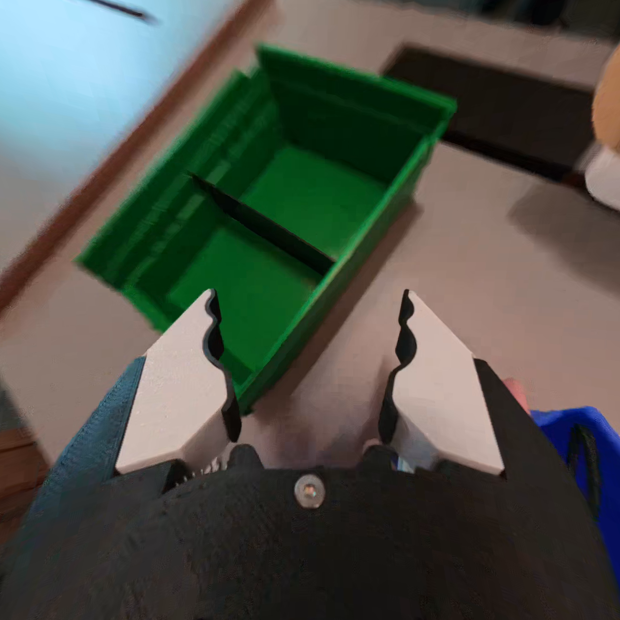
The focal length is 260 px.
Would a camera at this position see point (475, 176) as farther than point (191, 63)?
No

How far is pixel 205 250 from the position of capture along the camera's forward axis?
1.102 ft

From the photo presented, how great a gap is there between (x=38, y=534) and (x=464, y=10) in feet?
6.64

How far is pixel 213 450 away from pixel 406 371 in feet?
0.20

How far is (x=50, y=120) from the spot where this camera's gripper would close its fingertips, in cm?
63.4

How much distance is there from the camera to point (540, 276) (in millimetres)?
243

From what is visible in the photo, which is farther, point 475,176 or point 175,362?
point 475,176

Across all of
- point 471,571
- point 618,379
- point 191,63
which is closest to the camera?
point 471,571

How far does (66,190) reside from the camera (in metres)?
0.40

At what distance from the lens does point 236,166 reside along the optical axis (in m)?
0.31

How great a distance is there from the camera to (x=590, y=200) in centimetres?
24.8

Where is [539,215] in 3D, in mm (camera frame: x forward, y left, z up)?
(256, -226, 93)

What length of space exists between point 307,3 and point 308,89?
30.2cm

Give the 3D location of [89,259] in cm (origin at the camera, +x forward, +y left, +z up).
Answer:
(24.9, 21.1, 4.8)

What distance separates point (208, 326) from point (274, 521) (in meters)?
0.07

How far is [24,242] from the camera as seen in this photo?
0.39 metres

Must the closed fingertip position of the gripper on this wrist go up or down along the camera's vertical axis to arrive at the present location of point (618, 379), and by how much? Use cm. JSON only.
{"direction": "down", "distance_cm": 7.1}

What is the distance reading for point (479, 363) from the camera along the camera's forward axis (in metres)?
0.08

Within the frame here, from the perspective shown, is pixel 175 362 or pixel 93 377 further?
pixel 93 377

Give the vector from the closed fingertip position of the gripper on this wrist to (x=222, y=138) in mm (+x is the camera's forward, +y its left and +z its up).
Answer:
(127, 95, 170)

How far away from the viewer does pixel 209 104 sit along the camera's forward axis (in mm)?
258

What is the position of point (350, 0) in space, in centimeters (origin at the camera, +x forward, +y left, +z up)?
(39.2, -6.1, 46.5)

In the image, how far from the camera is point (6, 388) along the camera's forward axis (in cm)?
36.0

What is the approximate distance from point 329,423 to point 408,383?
0.20 m

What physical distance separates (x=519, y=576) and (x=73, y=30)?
922mm

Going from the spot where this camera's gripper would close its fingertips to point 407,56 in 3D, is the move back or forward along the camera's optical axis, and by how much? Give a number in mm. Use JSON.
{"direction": "forward", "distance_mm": 189}

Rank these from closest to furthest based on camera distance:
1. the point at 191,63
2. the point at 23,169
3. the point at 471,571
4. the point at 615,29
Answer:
the point at 471,571 → the point at 191,63 → the point at 23,169 → the point at 615,29
